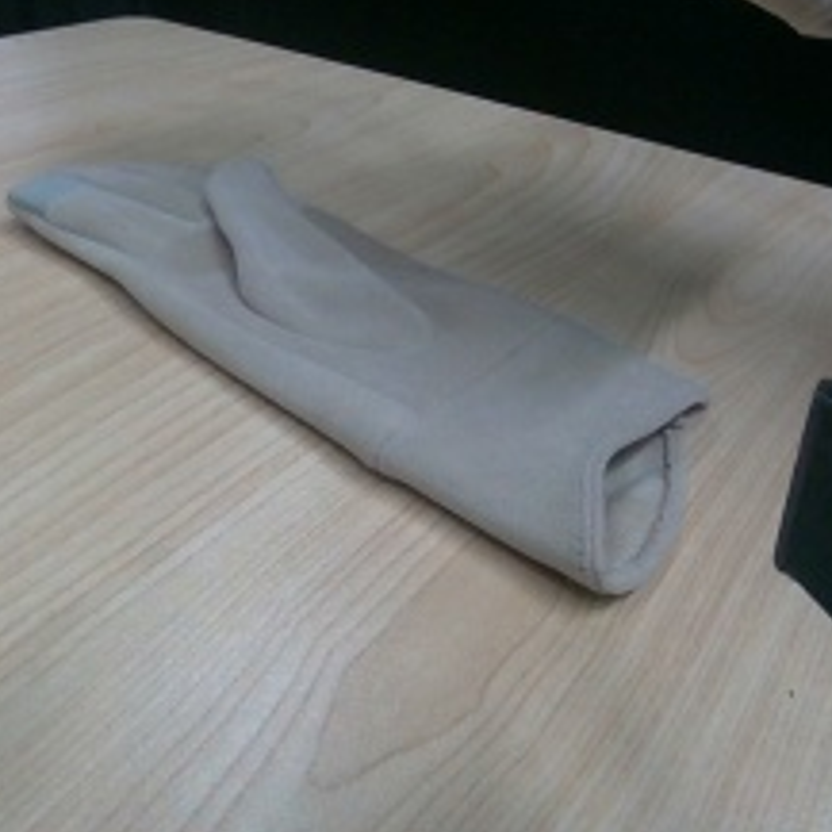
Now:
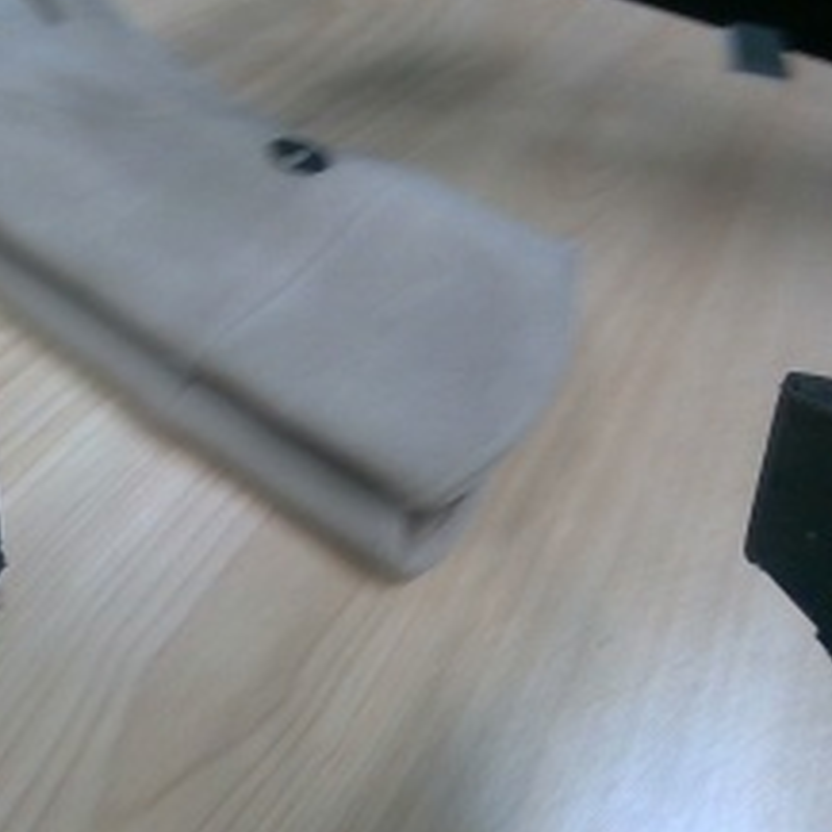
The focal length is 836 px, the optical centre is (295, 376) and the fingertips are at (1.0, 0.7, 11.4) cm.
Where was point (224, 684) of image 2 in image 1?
[417, 688]
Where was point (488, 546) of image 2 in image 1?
[665, 601]
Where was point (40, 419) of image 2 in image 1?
[256, 460]
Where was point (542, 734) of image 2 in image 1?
[731, 766]
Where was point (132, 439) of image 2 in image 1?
[340, 479]
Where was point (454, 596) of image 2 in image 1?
[636, 636]
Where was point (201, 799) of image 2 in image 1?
[398, 782]
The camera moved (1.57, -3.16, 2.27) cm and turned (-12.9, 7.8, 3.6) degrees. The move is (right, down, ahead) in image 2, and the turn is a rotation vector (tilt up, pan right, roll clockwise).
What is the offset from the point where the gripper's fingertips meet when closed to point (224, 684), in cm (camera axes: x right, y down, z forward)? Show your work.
Match in image 1: (417, 688)
Lens distortion: small
Without the rotation = (417, 688) rotated by (12.9, -7.8, -3.6) degrees = (311, 481)
Disparity in y = 481 - 684 = -203 px
Pixels from centre = 481 - 376 = 105 px
Depth = (focal length · move down - pixels from centre · move ahead) / disparity = (836 · (-3.16) - 105 · 2.27) / (-203) = (-2641.76 - 238.35) / (-203) = -2880.11 / (-203) = 14.2 cm
Right of the camera = (x - centre x) · depth / focal length = (224 - 295) · 14.2 / 836 = -1.2 cm
Down from the camera = (y - centre y) · depth / focal length = (684 - 376) · 14.2 / 836 = 5.2 cm
Offset = (right, down, depth) - fingertips = (-1.2, 5.2, 14.2) - (1.0, 0.7, 11.4) = (-2.2, 4.5, 2.8) cm
Between the fingers? no
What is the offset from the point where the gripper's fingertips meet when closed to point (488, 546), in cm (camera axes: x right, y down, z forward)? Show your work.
Match in image 1: (665, 601)
Lens distortion: small
Without the rotation = (665, 601) rotated by (12.9, -7.8, -3.6) degrees = (533, 383)
Disparity in y = 383 - 546 = -163 px
Pixels from centre = 383 - 376 = 7 px
Depth = (focal length · move down - pixels from centre · move ahead) / disparity = (836 · (-3.16) - 7 · 2.27) / (-163) = (-2641.76 - 15.89) / (-163) = -2657.65 / (-163) = 16.3 cm
Right of the camera = (x - centre x) · depth / focal length = (488 - 295) · 16.3 / 836 = 3.8 cm
Down from the camera = (y - centre y) · depth / focal length = (546 - 376) · 16.3 / 836 = 3.3 cm
Offset = (right, down, depth) - fingertips = (3.8, 3.3, 16.3) - (1.0, 0.7, 11.4) = (2.8, 2.6, 4.9) cm
Between the fingers? no
